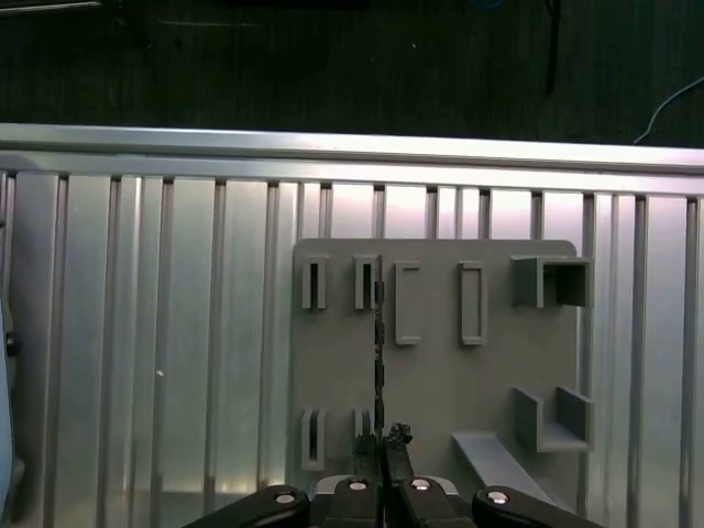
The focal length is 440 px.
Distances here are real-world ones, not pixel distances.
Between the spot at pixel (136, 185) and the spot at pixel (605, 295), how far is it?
36.2 cm.

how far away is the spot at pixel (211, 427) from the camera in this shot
32.2 cm.

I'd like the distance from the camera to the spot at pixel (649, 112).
115.3 cm.

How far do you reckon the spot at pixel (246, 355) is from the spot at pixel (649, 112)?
130.1 cm.

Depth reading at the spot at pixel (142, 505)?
32.2 cm.

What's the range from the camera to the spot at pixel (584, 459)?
32.4 cm.

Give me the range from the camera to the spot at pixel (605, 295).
32.6 cm.

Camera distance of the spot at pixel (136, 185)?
32.5 cm.

